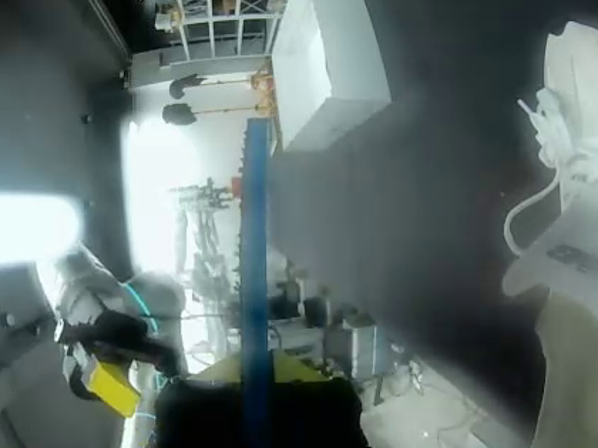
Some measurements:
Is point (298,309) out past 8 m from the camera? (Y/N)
N.

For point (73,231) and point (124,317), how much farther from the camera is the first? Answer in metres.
3.07 m.

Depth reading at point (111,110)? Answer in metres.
4.19 m.

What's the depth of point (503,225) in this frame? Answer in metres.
0.25 m.

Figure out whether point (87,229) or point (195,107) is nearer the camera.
Point (87,229).

